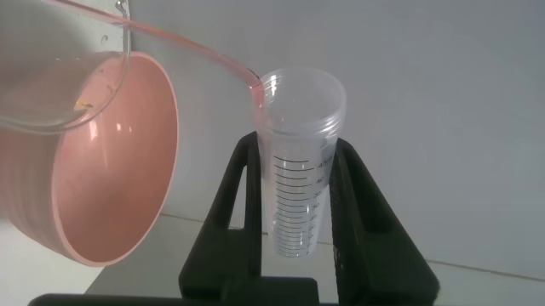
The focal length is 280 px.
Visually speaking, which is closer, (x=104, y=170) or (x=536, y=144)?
(x=104, y=170)

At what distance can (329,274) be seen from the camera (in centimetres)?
41.8

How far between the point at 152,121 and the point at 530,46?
0.356m

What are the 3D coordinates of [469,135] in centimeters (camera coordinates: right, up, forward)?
(22.2, 2.3, 30.5)

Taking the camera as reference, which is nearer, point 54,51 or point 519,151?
point 54,51

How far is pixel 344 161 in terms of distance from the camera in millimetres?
105

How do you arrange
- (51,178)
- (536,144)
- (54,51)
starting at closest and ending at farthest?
(51,178) < (54,51) < (536,144)

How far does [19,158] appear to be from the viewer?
5.17 inches

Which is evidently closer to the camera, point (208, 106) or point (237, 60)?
point (237, 60)

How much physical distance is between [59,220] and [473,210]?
0.434 m

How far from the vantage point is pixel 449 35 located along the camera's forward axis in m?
0.256

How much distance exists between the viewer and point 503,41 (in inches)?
10.03

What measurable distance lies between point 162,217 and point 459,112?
1.324 feet

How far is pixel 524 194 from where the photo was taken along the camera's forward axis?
34.0 centimetres

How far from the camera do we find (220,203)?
0.286 feet

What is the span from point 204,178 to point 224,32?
181 mm

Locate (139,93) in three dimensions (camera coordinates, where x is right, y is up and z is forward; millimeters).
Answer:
(-109, 52, 228)

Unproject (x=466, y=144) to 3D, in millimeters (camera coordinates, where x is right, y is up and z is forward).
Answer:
(222, 13, 311)

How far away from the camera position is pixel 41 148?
12.7cm

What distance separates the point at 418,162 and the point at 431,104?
73 millimetres

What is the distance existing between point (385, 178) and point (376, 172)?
0.013 metres

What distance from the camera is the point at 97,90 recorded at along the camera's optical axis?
0.201 m

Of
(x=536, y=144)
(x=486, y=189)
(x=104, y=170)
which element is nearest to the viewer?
(x=104, y=170)
